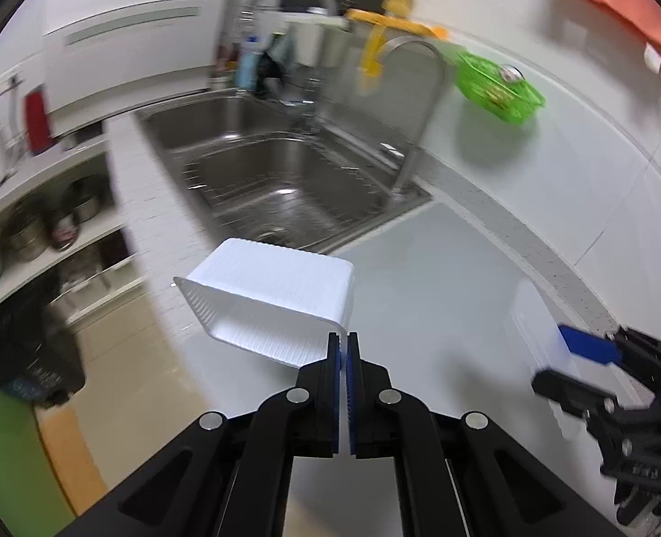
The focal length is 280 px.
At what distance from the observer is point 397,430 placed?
6.6 centimetres

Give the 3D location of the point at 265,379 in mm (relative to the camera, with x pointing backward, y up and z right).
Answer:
(-231, -99, -59)

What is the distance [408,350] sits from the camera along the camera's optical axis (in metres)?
0.281

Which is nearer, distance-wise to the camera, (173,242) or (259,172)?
(173,242)

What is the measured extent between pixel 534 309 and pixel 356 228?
0.922 feet

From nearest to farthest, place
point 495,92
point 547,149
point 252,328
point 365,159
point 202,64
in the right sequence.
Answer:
point 252,328 < point 495,92 < point 547,149 < point 365,159 < point 202,64

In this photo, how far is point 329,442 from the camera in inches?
2.52

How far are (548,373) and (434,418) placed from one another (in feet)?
0.298

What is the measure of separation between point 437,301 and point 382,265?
85mm

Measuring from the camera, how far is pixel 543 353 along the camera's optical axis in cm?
11.8

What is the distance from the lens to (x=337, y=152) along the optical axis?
0.561 metres

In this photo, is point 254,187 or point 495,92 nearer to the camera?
point 495,92

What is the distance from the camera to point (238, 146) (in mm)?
519

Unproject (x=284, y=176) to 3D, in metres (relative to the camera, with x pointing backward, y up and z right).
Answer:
(-0.615, 0.213, -0.107)

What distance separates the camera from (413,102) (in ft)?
1.617

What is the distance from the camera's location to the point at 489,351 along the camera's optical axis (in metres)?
0.298

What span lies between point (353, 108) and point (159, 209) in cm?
50.4

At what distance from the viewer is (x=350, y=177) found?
52.1cm

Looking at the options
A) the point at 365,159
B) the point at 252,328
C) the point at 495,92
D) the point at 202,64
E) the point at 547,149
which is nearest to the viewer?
the point at 252,328

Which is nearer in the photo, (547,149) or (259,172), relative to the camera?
(547,149)

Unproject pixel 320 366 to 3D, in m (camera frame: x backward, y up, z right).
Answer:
(-0.096, -0.035, -0.004)

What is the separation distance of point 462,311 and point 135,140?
28.24 inches

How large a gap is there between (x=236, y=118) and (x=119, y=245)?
796 millimetres
